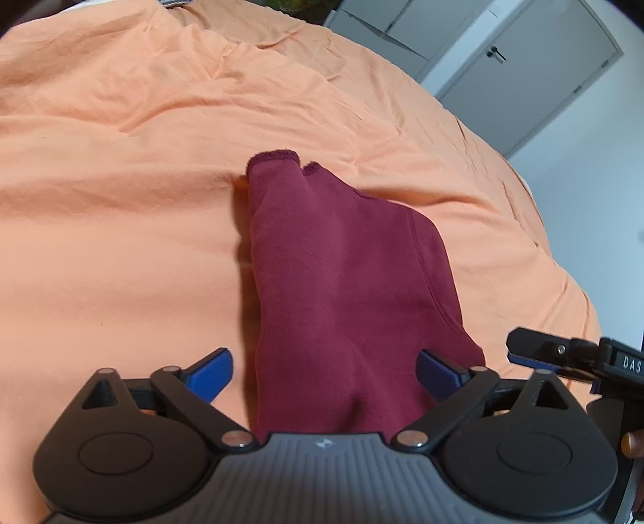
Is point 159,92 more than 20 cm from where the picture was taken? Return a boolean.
True
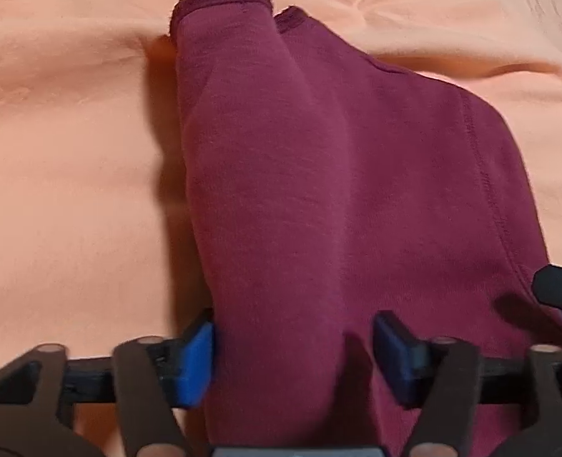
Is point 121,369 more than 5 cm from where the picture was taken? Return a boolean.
True
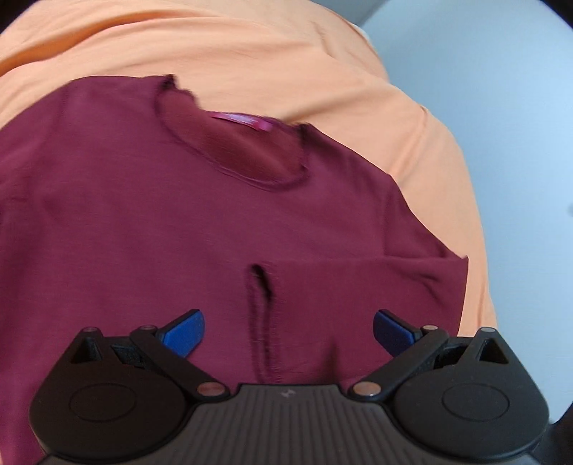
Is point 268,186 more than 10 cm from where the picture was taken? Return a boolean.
True
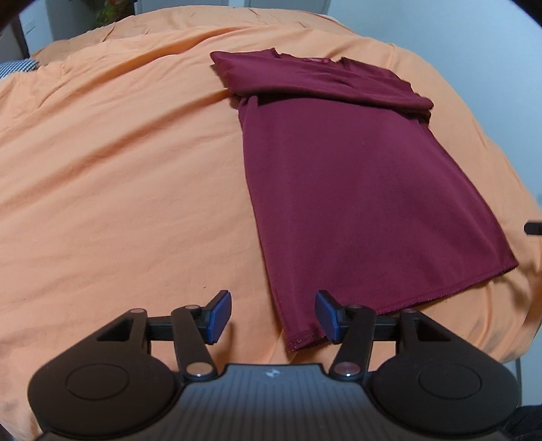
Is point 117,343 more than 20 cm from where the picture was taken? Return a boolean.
False
